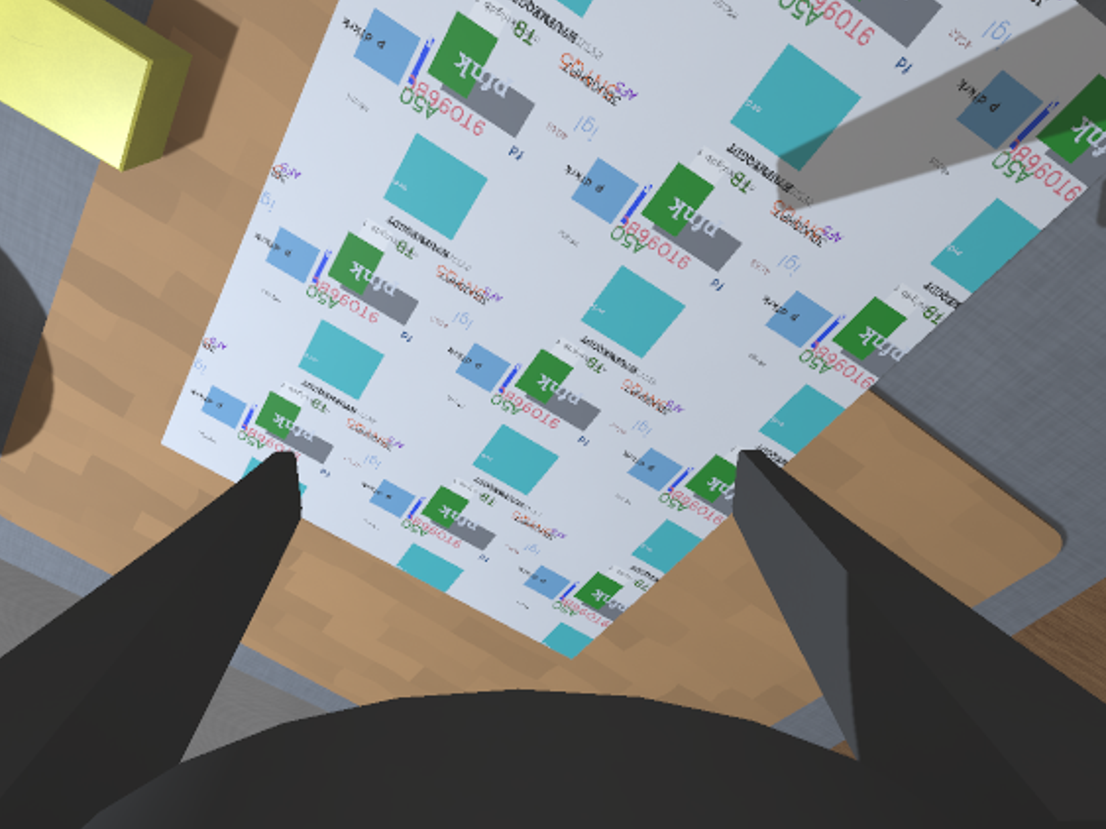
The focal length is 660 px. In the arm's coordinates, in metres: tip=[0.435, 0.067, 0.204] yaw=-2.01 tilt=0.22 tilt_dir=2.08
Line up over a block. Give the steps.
Block: pixel (75, 61)
Going straight down, the gripper lands at: (556, 282)
Error right in the picture ≈ -0.137 m
Error up in the picture ≈ 0.069 m
Picture right, in the arm's axes = (cos(yaw), sin(yaw)) = (cos(-2.01), sin(-2.01)) = (-0.425, -0.905)
Picture up, in the arm's axes = (-sin(yaw), cos(yaw)) = (0.905, -0.425)
Move = error right × picture right + error up × picture up = -0.137 × (-0.425, -0.905) + 0.069 × (0.905, -0.425) = (0.121, 0.095) m
Target = tip + move = (0.435, 0.067) + (0.121, 0.095) = (0.556, 0.162) m
Length of the move = √(0.121² + 0.095²) = 0.154 m
Already lined up (within 0.02 m)? 0.154 ≥ 0.02, so no
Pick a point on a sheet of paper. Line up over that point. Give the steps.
Sheet of paper: pixel (635, 193)
Going straight down, the gripper lands at: (556, 282)
Error right in the picture ≈ 0.023 m
Error up in the picture ≈ 0.031 m
Picture right, in the arm's axes = (cos(yaw), sin(yaw)) = (cos(-2.01), sin(-2.01)) = (-0.425, -0.905)
Picture up, in the arm's axes = (-sin(yaw), cos(yaw)) = (0.905, -0.425)
Move = error right × picture right + error up × picture up = 0.023 × (-0.425, -0.905) + 0.031 × (0.905, -0.425) = (0.018, -0.034) m
Target = tip + move = (0.435, 0.067) + (0.018, -0.034) = (0.453, 0.033) m
Length of the move = √(0.018² + (-0.034)²) = 0.038 m
Already lined up (within 0.02 m)? 0.038 ≥ 0.02, so no
